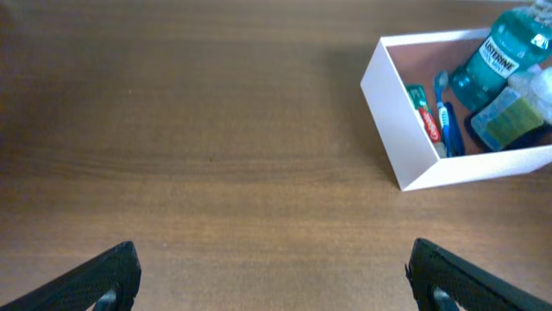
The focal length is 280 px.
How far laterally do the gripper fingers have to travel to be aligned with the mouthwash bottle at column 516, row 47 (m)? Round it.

Right by 0.30 m

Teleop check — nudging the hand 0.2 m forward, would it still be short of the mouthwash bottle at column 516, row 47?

Yes

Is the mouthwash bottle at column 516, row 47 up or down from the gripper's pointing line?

Up

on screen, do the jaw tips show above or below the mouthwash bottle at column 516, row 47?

Below

